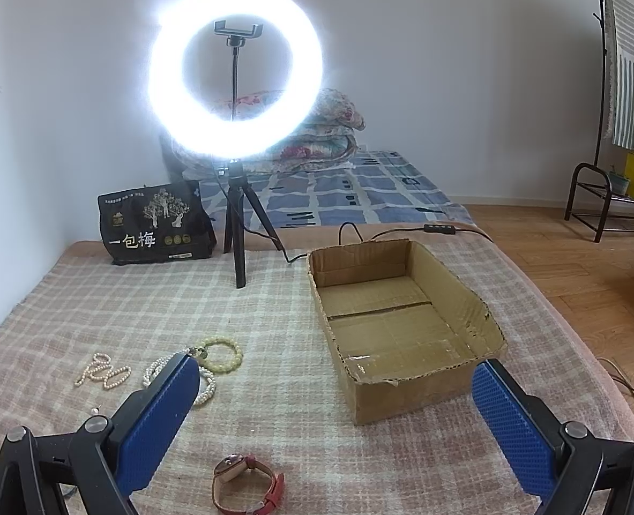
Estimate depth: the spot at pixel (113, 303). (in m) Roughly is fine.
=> 0.47 m.
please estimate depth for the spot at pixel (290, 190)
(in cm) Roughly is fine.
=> 103 cm.
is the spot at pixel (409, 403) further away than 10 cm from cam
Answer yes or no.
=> Yes.
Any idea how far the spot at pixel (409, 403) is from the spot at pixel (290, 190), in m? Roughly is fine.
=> 0.85 m.
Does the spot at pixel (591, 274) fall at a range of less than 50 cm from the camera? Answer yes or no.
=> No.
